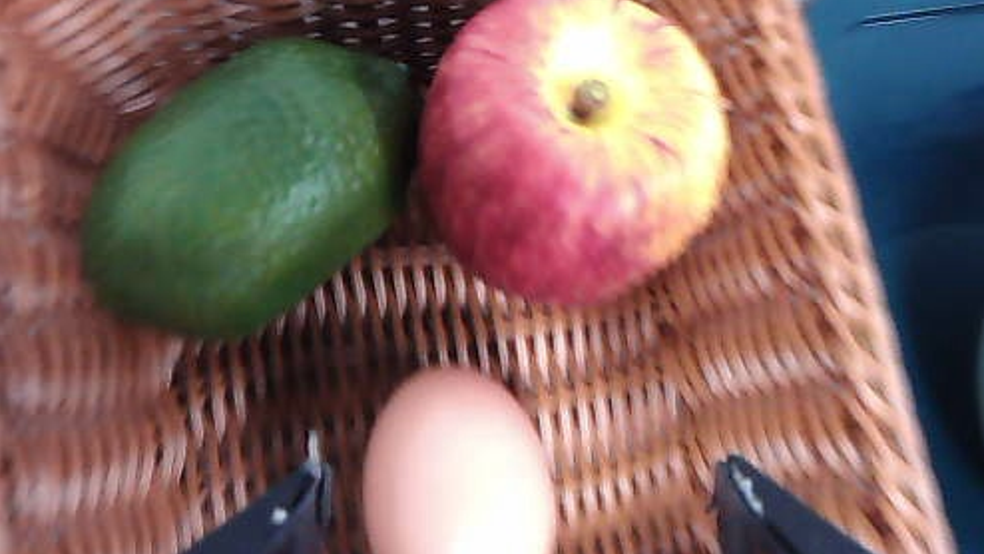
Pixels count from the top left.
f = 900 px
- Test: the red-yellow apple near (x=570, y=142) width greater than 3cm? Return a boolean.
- True
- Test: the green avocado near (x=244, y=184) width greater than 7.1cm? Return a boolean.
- False
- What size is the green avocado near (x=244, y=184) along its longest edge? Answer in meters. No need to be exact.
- Estimated 0.09m.
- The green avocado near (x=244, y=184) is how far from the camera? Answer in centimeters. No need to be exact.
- 19cm, roughly.
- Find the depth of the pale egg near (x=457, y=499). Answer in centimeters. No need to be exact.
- About 20cm.
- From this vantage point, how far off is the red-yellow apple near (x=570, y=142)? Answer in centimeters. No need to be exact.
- 19cm from the camera.
